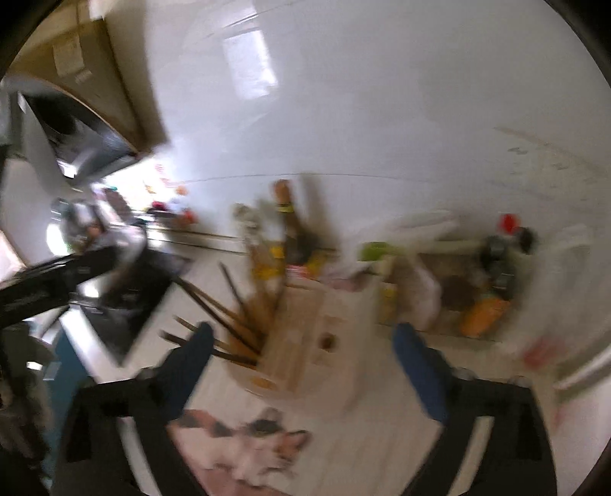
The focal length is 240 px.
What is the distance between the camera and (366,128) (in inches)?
11.68

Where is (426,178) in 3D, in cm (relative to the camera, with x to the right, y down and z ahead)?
(18.9, -12.4, 31.6)

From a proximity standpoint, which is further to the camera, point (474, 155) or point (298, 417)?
point (298, 417)

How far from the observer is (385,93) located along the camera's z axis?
0.245m

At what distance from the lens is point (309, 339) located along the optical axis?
229 millimetres

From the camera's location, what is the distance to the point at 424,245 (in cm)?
33.7

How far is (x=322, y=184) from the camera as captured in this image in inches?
15.93

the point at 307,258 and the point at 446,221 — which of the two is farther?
the point at 307,258

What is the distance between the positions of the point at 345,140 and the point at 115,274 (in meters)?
0.623

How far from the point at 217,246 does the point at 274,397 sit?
22.08 inches

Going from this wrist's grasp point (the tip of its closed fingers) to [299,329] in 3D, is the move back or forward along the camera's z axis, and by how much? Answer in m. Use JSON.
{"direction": "forward", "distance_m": 0.109}

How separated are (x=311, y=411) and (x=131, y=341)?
1.768 feet

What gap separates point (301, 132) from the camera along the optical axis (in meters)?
0.340

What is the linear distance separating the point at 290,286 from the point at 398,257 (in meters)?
0.183

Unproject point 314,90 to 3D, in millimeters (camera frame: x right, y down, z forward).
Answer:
(15, -243, 276)

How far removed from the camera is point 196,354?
0.092 metres

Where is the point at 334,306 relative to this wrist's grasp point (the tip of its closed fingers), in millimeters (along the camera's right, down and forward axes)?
(31, 14, 120)

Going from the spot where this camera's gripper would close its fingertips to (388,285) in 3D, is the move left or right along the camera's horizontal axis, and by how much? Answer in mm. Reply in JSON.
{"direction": "right", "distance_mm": 121}

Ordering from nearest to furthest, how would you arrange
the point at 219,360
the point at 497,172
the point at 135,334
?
the point at 497,172
the point at 219,360
the point at 135,334

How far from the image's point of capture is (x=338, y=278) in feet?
1.568

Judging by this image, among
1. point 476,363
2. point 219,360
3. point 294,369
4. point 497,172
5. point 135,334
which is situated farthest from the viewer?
point 135,334

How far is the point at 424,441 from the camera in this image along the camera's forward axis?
257 mm

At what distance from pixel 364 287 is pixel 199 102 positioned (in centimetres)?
50.5

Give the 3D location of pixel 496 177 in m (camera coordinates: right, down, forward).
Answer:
(0.291, -0.123, 0.252)

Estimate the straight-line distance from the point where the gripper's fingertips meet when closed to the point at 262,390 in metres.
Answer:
0.118

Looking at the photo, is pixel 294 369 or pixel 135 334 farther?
pixel 135 334

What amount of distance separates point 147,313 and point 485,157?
2.721 feet
